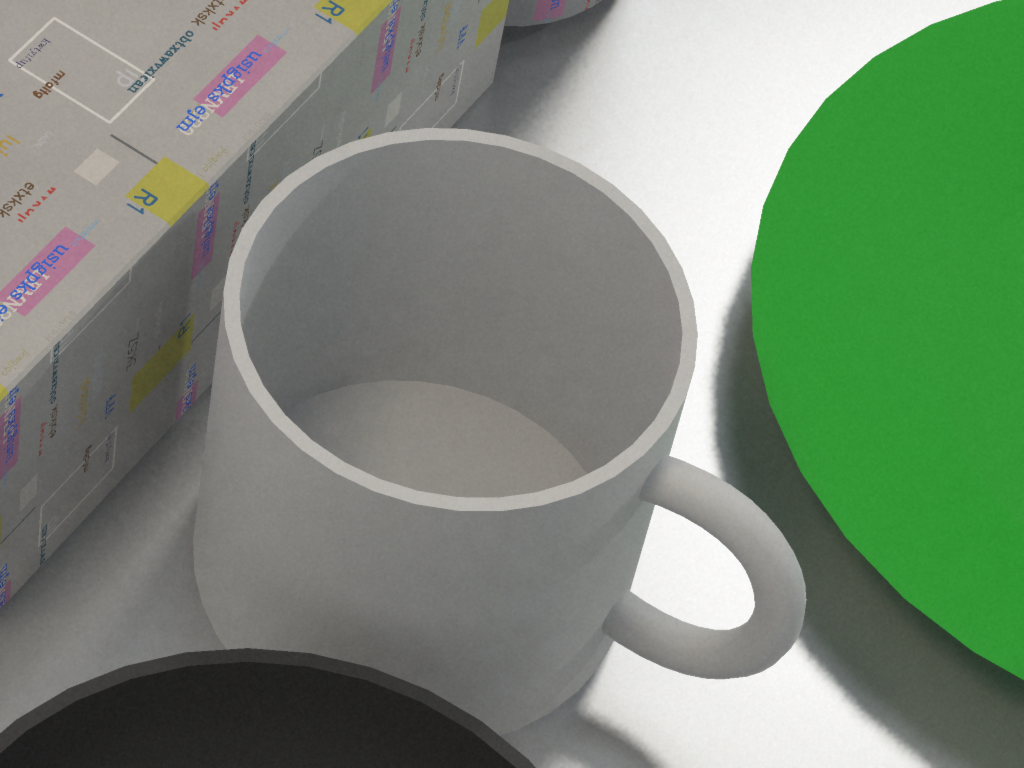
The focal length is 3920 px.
Input: Which is farther from the spot the photo was taken from, point (702,273) or point (347,663)?
Output: Point (702,273).
Input: The mug seen at (463,386) — depth? In inches, please. Round it.
Output: 33 in.
Input: At what distance from the camera does point (409,246) appear? In inches, please. Round it.
Output: 31 in.
Input: Quick one: how much further out is point (670,32) than point (29,346)? In inches, please. Round it.
Output: 7 in.
